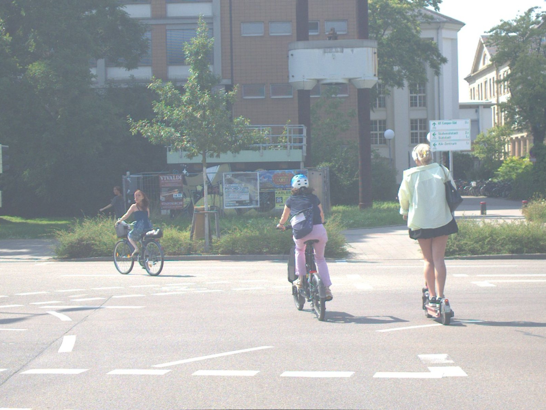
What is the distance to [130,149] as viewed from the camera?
48.2m

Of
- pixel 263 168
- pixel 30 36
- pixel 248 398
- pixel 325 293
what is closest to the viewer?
pixel 248 398

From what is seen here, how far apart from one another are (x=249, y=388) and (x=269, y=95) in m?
60.2

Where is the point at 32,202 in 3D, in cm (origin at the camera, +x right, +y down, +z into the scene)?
(-1090, -14, 5290)

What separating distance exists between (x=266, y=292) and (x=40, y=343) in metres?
6.59

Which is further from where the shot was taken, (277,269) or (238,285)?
(277,269)

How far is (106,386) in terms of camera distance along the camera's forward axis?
8.61 meters

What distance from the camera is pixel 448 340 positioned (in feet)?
35.7

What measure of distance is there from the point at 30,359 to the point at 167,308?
16.6ft

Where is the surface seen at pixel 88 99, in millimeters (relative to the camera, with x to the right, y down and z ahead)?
(-7072, -3992, 44780)

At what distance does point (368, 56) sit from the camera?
152 feet

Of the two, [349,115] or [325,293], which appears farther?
[349,115]

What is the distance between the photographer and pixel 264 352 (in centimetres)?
1012

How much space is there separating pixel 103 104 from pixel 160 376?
35201 millimetres

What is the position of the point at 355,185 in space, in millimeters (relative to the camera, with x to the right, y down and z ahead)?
(3522, -823, 50124)

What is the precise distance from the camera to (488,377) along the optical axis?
871 centimetres

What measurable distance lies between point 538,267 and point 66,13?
25.0 meters

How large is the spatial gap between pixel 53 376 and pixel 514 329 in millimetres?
4886

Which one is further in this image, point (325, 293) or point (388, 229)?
point (388, 229)

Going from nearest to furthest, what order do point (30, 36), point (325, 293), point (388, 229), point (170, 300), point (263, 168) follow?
point (325, 293) → point (170, 300) → point (388, 229) → point (263, 168) → point (30, 36)

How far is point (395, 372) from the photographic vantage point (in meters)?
9.01

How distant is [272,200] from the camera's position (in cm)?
4073

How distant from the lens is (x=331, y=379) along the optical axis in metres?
8.77
